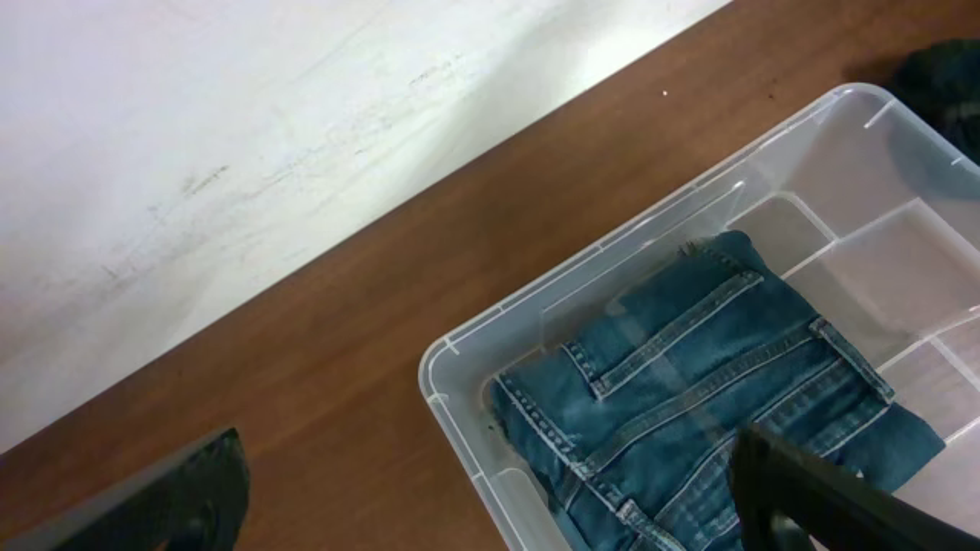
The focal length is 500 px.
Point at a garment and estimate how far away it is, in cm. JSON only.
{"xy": [709, 354], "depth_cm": 34.3}
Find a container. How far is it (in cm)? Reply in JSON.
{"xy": [849, 192], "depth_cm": 41.0}
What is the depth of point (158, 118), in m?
0.31
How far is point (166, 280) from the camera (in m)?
0.44
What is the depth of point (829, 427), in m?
0.32
